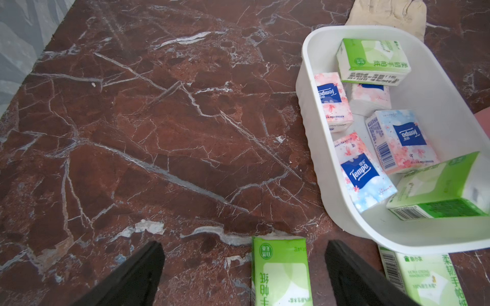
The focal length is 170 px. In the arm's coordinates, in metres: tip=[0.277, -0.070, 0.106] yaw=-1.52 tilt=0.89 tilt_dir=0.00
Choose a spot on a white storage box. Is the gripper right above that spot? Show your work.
White storage box: at (312, 111)
Spot straight below the gripper: (238, 241)
Offset right in the image ≈ 0.079 m
Offset up in the image ≈ 0.122 m
Image right, in the arm's axes = (cos(yaw), sin(yaw)) = (cos(-1.52), sin(-1.52)) = (0.051, -0.999)
Image up, in the arm's axes = (-sin(yaw), cos(yaw)) = (0.999, 0.051)
Move = offset right * image right + offset up * image up = 0.079 * (0.051, -0.999) + 0.122 * (0.999, 0.051) = (0.126, -0.073) m
New position = tip + move = (0.277, -0.070) + (0.126, -0.073) = (0.403, -0.143) m
Distance to move = sqrt(0.126^2 + (-0.073)^2) = 0.146 m
Lined up (within 0.02 m)? 0.146 >= 0.02, so no
